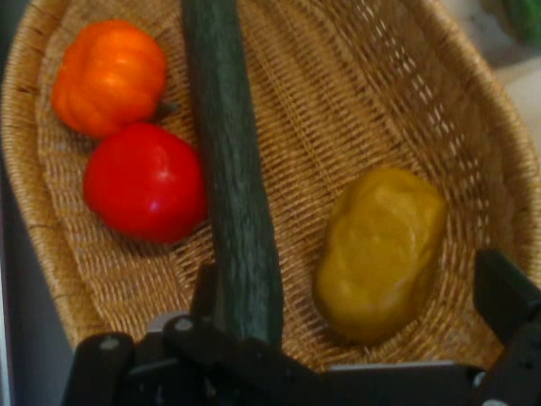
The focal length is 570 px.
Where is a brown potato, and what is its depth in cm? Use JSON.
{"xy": [382, 251], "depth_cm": 28.4}
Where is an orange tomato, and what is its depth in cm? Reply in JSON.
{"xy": [110, 76], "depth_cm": 34.7}
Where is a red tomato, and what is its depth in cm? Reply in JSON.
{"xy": [144, 183], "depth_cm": 32.8}
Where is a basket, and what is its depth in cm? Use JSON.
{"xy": [364, 67], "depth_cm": 35.7}
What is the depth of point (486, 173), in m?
0.299
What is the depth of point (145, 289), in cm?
37.1
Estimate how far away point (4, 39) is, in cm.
47.8
